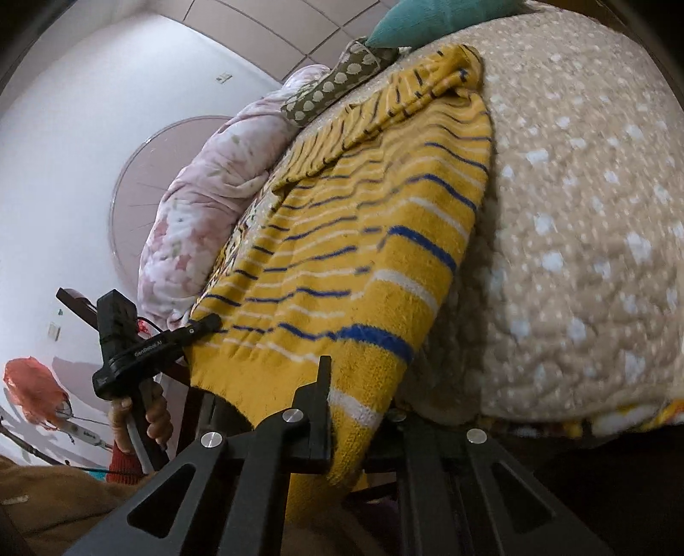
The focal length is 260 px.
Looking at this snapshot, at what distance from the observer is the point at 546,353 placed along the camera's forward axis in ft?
0.290

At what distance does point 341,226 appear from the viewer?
0.799ft

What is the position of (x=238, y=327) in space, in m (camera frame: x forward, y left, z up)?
(0.282, 0.112, -0.037)

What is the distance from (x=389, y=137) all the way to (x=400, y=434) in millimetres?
284

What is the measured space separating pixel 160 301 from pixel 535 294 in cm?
80.1

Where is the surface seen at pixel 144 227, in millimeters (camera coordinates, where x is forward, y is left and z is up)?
(1160, 1092, 382)

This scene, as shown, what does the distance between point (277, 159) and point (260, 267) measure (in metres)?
0.658

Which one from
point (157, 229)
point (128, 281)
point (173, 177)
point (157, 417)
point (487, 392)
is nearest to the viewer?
point (487, 392)

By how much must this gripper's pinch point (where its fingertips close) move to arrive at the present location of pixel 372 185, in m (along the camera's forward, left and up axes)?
(0.104, -0.033, 0.140)

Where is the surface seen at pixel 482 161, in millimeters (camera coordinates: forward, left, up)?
(138, -95, 88)

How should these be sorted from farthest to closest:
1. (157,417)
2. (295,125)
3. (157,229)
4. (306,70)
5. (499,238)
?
1. (306,70)
2. (295,125)
3. (157,229)
4. (157,417)
5. (499,238)

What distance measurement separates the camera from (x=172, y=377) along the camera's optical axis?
1.811ft

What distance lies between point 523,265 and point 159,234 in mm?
837

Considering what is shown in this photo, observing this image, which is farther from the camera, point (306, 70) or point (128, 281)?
point (128, 281)

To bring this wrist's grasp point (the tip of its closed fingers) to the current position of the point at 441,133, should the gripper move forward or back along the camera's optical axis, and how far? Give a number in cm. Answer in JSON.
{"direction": "forward", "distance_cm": 3.7}

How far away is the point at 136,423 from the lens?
205 millimetres

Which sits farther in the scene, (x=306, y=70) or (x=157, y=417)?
(x=306, y=70)

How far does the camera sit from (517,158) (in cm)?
13.2

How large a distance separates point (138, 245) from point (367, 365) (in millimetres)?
1558

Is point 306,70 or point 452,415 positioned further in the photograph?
point 306,70

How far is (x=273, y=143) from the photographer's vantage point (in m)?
0.736

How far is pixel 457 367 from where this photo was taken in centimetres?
12.4

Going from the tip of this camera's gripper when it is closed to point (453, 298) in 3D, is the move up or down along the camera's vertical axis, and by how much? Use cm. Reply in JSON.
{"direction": "up", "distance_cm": 3.4}

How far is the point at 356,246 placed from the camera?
20.7 cm

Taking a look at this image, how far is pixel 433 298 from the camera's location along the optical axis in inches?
4.12

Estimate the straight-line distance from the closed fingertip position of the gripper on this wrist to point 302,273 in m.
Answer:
0.136

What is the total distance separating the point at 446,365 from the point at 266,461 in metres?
0.105
